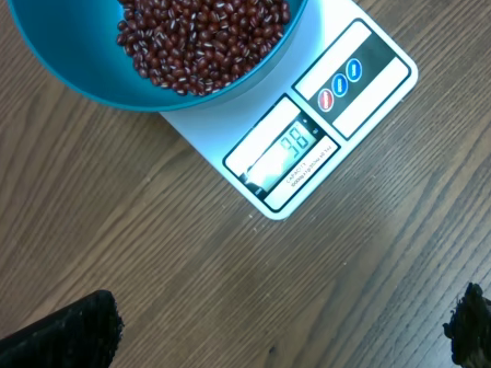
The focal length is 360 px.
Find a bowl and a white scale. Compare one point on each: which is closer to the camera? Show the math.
Bowl: pixel (67, 16), depth ≈ 21.5 cm
White scale: pixel (276, 136), depth ≈ 25.4 cm
Depths: 21.5 < 25.4
Answer: bowl
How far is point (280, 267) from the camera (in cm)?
27.2
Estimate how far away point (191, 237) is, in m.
0.279
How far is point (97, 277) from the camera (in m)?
0.286
